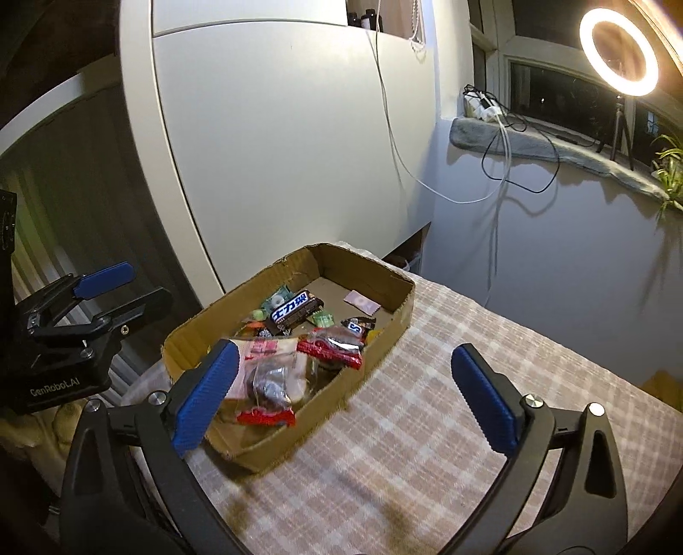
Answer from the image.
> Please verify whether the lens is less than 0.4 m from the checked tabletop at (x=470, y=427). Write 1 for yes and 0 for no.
1
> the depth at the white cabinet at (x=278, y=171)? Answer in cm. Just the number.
34.7
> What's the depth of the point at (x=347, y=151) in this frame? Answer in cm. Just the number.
42.6
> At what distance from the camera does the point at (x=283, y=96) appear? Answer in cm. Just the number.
29.7
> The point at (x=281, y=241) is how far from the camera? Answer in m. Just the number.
0.402
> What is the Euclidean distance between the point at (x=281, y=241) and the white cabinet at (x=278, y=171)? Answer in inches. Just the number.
4.4
